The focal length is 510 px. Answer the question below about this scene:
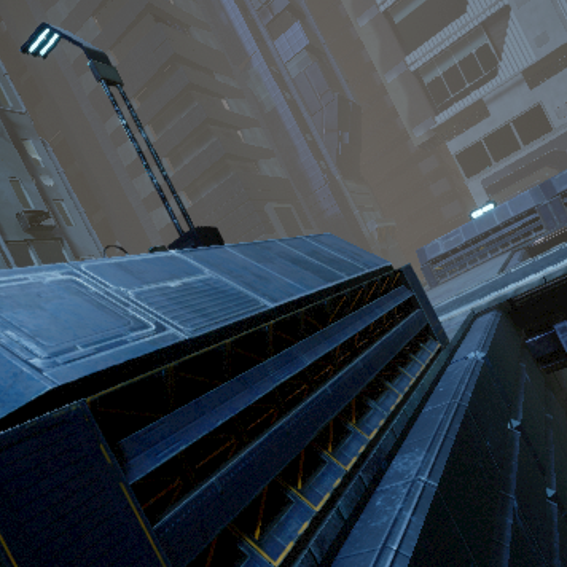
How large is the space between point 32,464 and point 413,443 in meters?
2.95

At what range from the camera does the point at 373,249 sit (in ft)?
150

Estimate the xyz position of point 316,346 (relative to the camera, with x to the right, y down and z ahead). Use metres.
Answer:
(0.25, 0.48, 3.70)

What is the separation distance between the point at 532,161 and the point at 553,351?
40.7 m

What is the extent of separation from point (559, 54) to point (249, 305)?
51.1 meters

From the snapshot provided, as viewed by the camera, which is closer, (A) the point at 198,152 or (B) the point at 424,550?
(B) the point at 424,550

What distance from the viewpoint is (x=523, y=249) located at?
21988mm

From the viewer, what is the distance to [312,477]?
2987mm

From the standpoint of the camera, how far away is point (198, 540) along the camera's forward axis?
2.03 meters

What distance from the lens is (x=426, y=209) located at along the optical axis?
64.0 m

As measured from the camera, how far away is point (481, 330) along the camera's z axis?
729cm

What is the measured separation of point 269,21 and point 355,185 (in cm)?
1607

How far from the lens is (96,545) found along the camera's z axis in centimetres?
169

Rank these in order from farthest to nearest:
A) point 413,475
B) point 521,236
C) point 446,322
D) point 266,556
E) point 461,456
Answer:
1. point 521,236
2. point 446,322
3. point 461,456
4. point 413,475
5. point 266,556

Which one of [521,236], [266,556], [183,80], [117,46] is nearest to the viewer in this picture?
[266,556]

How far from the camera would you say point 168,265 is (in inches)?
142

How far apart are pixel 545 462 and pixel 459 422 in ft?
9.77

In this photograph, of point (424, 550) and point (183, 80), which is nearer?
point (424, 550)

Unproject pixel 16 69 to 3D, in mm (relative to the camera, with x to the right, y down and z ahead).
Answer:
(-20207, -16010, 42136)

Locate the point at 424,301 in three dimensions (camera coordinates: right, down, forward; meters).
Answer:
(1.83, 0.26, 6.50)

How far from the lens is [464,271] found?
2395 cm

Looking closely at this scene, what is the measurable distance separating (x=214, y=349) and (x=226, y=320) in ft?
1.04

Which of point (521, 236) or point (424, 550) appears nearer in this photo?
point (424, 550)
